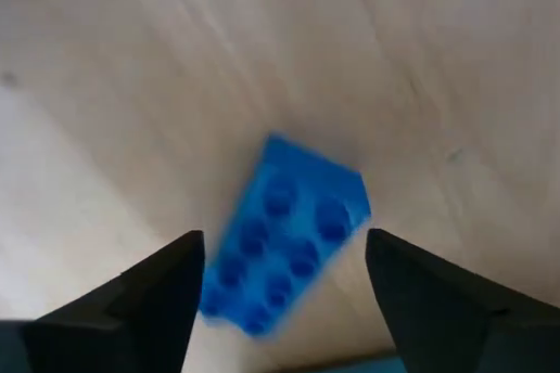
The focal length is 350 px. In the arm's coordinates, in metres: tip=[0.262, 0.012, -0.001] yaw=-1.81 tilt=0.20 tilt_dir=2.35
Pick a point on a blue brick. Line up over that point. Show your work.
Blue brick: pixel (285, 234)
Spot straight below the gripper: (289, 250)
Gap right in the picture ≈ -0.001 m
Gap up in the picture ≈ 0.013 m
Picture right, in the arm's axes = (cos(yaw), sin(yaw)) = (cos(-1.81), sin(-1.81)) = (-0.237, -0.972)
Picture up, in the arm's axes = (-sin(yaw), cos(yaw)) = (0.972, -0.237)
Move = gap right · picture right + gap up · picture up = -0.001 · (-0.237, -0.972) + 0.013 · (0.972, -0.237) = (0.013, -0.002) m
Target = tip + move = (0.262, 0.012) + (0.013, -0.002) = (0.275, 0.010) m
Length of the move = √(0.013² + (-0.002)²) = 0.013 m
Lined up to begin with (within 0.02 m)? 0.013 < 0.02, so yes
